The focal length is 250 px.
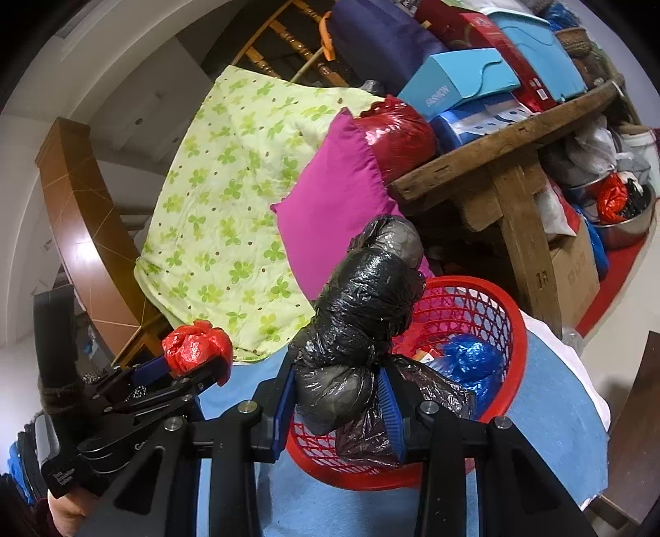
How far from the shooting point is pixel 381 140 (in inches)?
14.29

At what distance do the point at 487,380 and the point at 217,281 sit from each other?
118.2 cm

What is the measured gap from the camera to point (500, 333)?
0.647ft

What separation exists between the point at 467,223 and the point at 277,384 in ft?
1.422

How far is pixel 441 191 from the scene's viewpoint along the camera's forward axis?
0.370 metres

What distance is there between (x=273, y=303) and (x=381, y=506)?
0.949 meters

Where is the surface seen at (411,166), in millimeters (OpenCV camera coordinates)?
(134, -216, 387)

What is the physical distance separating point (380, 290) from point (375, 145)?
351 mm

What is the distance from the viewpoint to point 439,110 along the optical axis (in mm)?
385

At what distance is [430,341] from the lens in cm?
30.2

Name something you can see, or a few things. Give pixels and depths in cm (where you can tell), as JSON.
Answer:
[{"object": "black plastic bag", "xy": [367, 314], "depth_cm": 11.0}, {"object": "blue bag", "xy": [470, 359], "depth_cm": 19.1}, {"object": "red mesh basket", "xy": [512, 331]}]

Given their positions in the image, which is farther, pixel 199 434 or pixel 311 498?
pixel 311 498

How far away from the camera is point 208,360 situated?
176mm

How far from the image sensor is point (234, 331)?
1.035 metres

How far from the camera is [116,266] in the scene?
3.321 ft

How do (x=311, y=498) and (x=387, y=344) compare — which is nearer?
(x=387, y=344)

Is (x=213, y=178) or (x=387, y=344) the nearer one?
(x=387, y=344)

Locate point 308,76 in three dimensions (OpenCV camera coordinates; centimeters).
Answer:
(-14.5, -120.6, 103.6)
